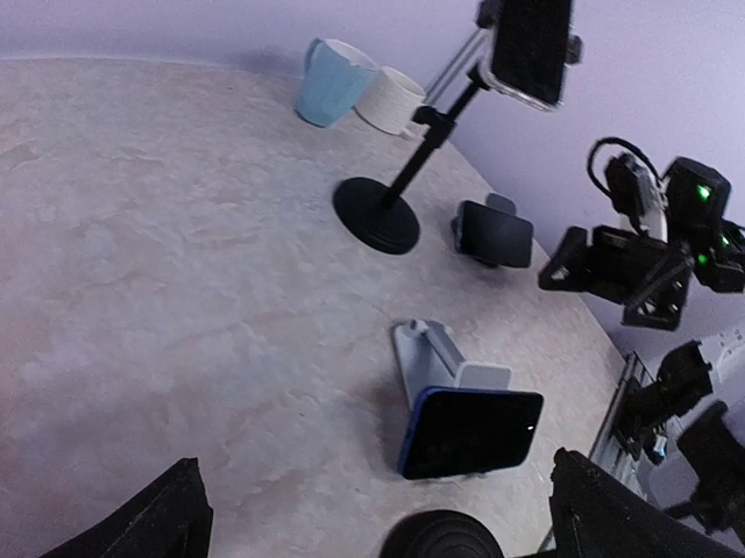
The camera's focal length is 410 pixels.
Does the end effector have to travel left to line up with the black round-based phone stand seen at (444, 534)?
nope
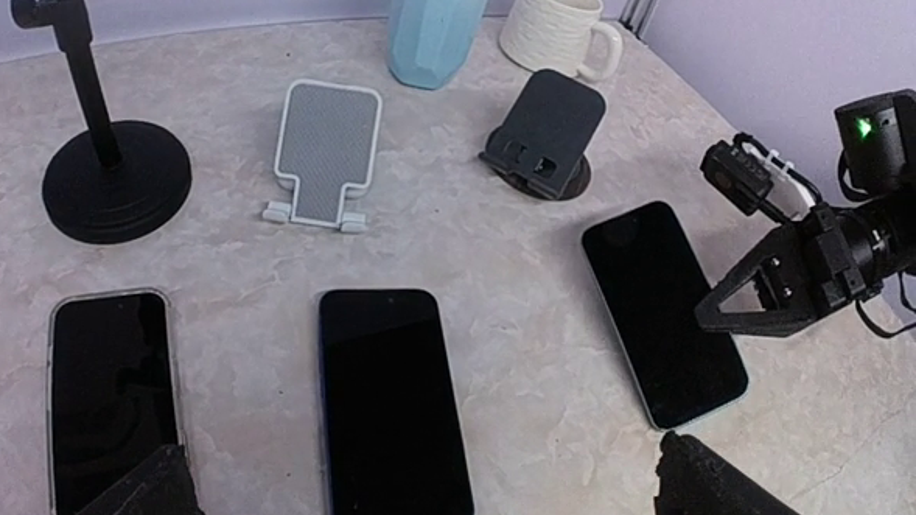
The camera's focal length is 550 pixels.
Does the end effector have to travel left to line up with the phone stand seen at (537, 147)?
nope
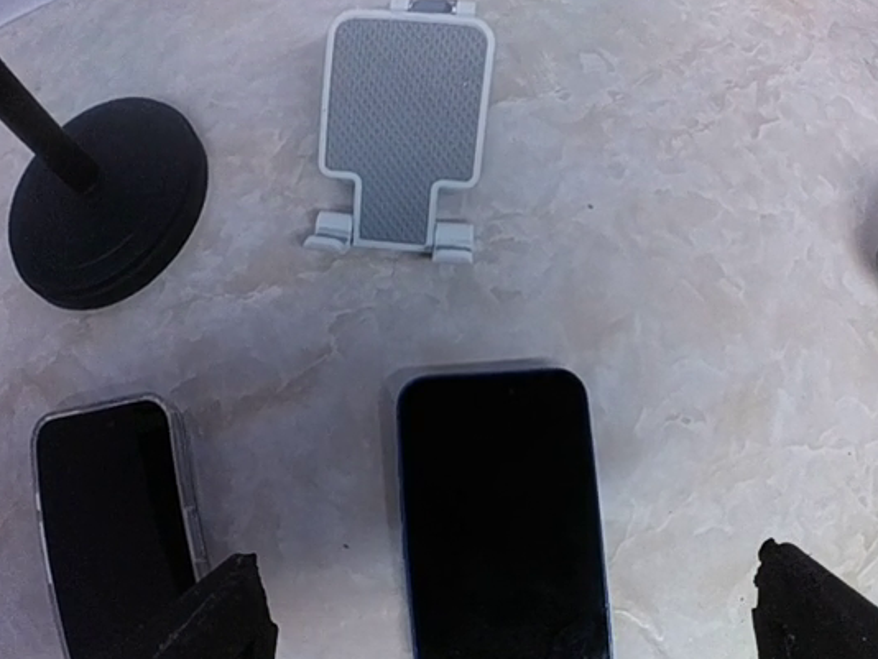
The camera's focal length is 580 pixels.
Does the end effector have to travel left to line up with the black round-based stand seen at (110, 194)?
yep
